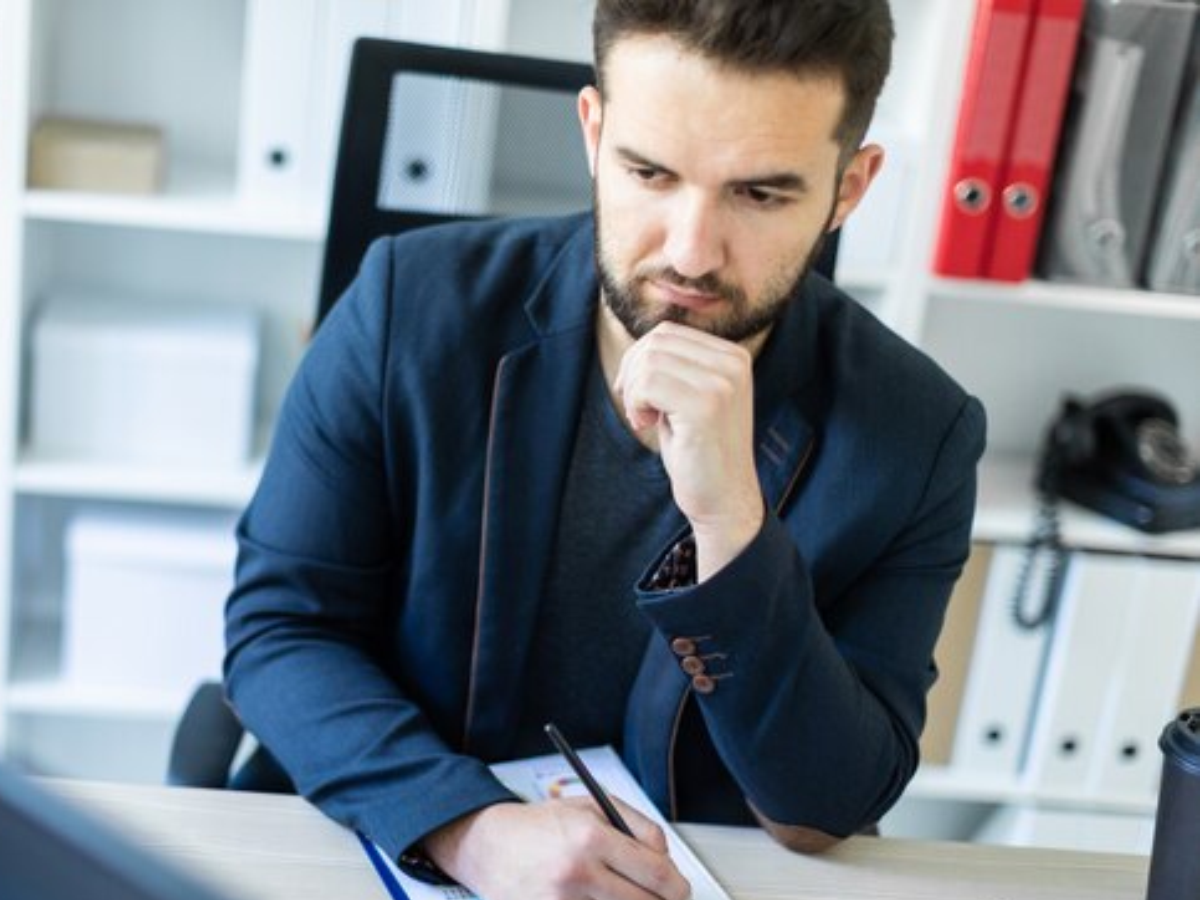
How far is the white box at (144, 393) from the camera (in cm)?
249.0
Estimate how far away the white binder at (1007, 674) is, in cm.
260.0
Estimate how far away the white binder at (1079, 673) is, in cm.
257.0
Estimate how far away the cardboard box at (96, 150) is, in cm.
240.8
